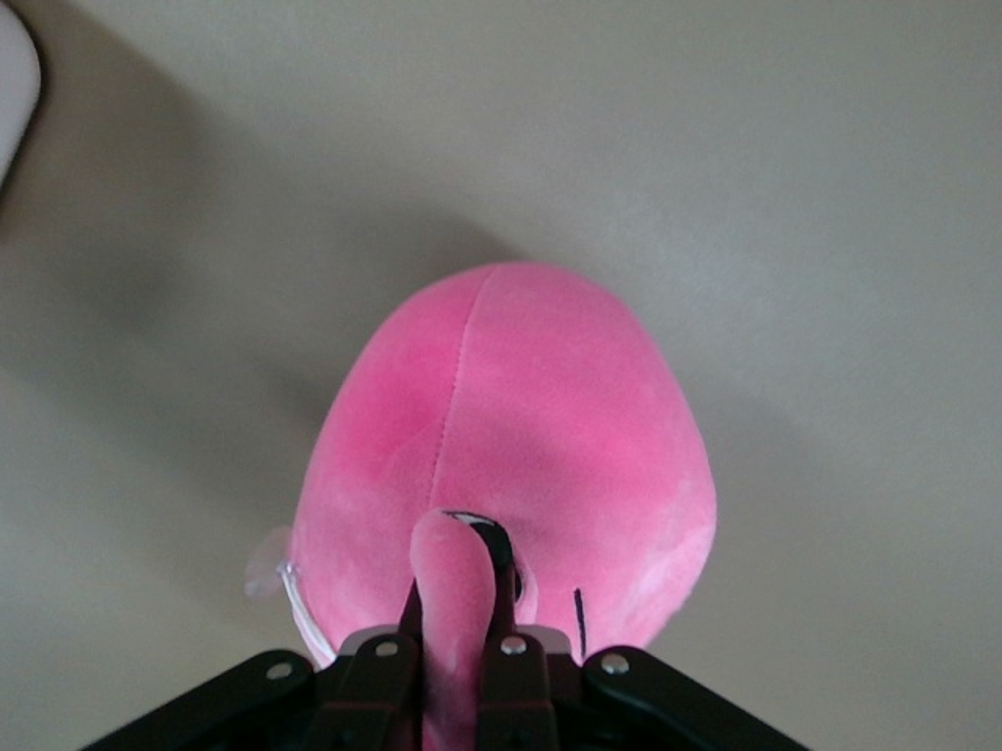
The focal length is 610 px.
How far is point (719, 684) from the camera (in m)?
0.438
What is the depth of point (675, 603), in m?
0.210
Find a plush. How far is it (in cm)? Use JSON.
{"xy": [512, 399], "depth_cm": 18.9}
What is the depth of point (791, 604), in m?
0.418
